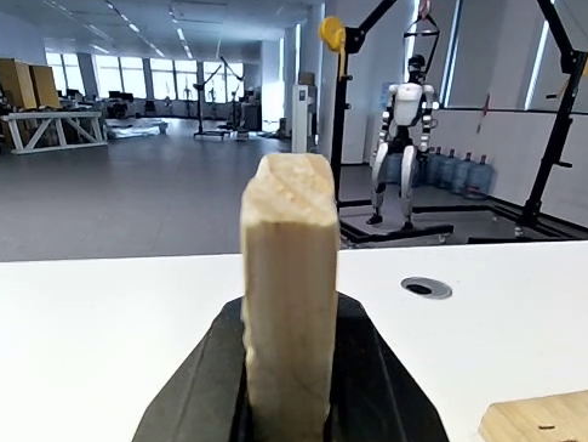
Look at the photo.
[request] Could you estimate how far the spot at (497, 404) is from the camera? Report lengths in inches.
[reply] 8.7 inches.
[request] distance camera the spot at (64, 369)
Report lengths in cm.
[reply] 28.1 centimeters.
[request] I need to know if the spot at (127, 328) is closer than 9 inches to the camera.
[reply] No.
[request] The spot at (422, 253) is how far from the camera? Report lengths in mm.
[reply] 543 millimeters.
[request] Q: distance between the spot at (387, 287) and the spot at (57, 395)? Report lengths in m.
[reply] 0.337 meters.
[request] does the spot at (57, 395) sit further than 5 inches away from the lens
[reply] Yes.
